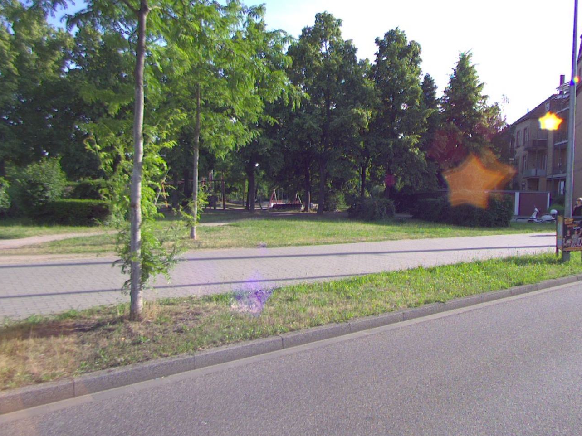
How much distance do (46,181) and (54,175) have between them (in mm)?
347

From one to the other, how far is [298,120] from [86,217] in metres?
13.0

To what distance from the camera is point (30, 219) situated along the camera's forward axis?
1743 centimetres

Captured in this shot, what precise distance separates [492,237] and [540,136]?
1881 inches

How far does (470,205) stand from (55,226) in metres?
19.7

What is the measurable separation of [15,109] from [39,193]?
1445cm

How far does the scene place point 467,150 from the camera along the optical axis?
31733 millimetres

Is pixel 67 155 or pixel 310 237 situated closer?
pixel 310 237

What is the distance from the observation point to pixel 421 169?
99.1ft

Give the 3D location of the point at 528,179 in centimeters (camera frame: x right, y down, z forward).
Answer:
(3269, -503, 5948)

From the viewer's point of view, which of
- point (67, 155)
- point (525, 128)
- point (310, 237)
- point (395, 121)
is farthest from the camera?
point (525, 128)

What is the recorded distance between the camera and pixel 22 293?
6384 millimetres

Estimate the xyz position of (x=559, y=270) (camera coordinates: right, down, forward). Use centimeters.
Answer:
(602, 114, 968)

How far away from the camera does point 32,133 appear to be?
2665 cm

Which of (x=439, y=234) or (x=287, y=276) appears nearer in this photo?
(x=287, y=276)

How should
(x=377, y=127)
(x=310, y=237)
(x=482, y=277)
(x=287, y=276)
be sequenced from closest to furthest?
(x=287, y=276), (x=482, y=277), (x=310, y=237), (x=377, y=127)

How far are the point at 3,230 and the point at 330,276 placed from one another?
36.8 feet

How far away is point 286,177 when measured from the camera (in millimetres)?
39945

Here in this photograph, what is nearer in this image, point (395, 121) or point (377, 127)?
point (395, 121)

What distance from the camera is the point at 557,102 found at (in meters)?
55.7

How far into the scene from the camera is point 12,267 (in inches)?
321

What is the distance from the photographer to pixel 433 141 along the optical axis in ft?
98.4

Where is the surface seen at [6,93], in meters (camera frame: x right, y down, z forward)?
(-14.80, -6.27, 24.57)
